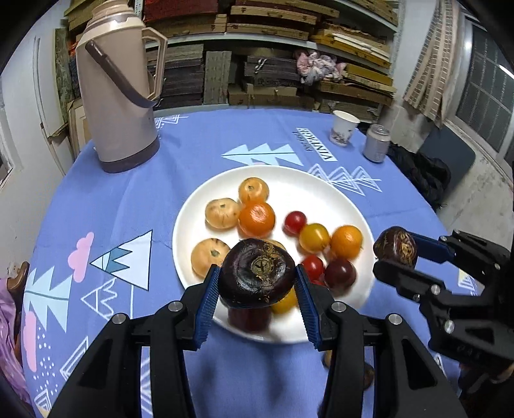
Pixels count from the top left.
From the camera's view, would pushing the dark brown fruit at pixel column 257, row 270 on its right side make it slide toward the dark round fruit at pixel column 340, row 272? no
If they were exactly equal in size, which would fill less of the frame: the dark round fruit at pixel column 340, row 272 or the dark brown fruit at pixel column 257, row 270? the dark round fruit
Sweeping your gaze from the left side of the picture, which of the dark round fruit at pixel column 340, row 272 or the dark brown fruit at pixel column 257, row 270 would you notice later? the dark round fruit
